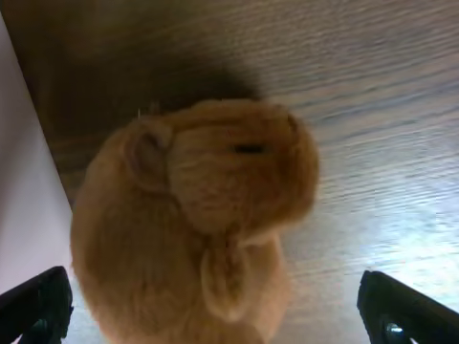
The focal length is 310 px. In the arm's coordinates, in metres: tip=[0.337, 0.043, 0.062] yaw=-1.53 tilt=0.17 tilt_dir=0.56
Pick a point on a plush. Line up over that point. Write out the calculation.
Plush: at (193, 220)
Going straight down, the gripper lands at: (218, 281)
Offset right in the image ≈ -0.008 m
Offset up in the image ≈ 0.017 m
Image right, in the arm's axes = (cos(yaw), sin(yaw)) = (cos(-1.53), sin(-1.53)) = (0.041, -0.999)
Image up, in the arm's axes = (-sin(yaw), cos(yaw)) = (0.999, 0.041)
Move = offset right * image right + offset up * image up = -0.008 * (0.041, -0.999) + 0.017 * (0.999, 0.041) = (0.017, 0.009) m
Goal = tip + move = (0.337, 0.043) + (0.017, 0.009) = (0.354, 0.052) m
Length of the move = sqrt(0.017^2 + 0.009^2) = 0.019 m
Lined up before moving (within 0.02 m)? 0.019 < 0.02, so yes
